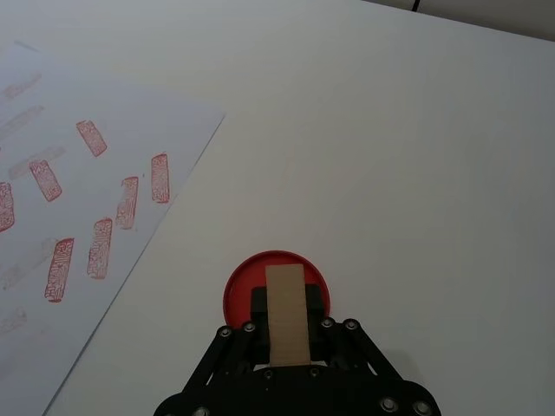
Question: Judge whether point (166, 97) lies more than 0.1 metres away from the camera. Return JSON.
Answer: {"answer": true}

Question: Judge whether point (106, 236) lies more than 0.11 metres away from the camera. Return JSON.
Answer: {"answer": true}

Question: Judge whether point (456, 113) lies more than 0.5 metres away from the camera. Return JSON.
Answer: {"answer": false}

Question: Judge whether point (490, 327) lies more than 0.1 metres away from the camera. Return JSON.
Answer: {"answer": true}

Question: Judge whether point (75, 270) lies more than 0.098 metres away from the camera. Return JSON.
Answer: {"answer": true}

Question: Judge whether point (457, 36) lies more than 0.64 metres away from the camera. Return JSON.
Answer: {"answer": false}

